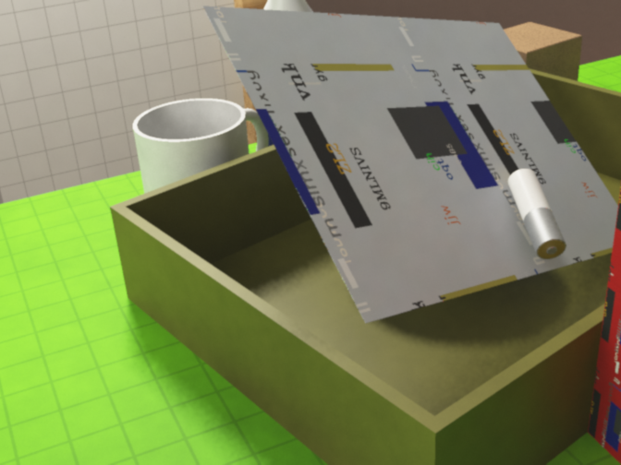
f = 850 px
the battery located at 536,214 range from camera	21 in.
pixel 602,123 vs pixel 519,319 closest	Pixel 519,319.
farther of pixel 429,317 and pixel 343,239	Pixel 429,317.
